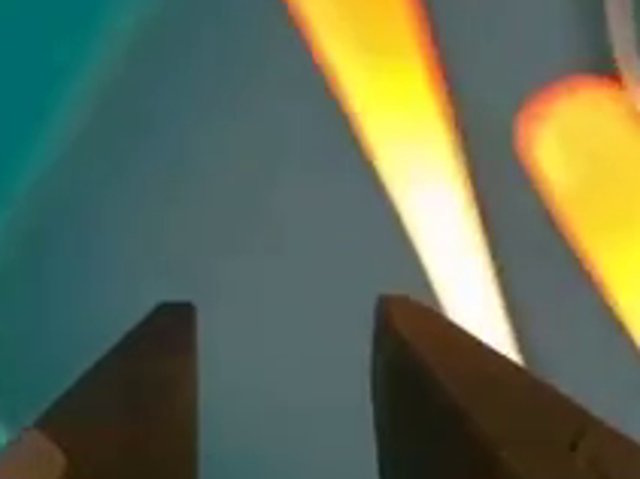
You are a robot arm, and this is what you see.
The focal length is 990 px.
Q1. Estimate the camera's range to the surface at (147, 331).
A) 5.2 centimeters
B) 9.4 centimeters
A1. B)

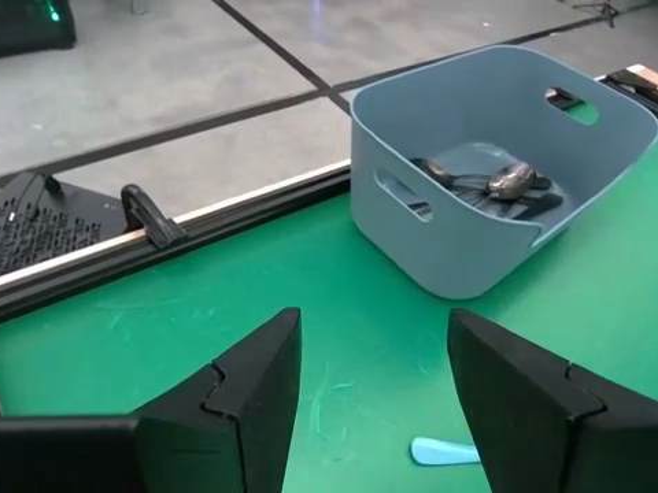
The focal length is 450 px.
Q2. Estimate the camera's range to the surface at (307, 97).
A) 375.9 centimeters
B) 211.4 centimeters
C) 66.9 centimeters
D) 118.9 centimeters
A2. B)

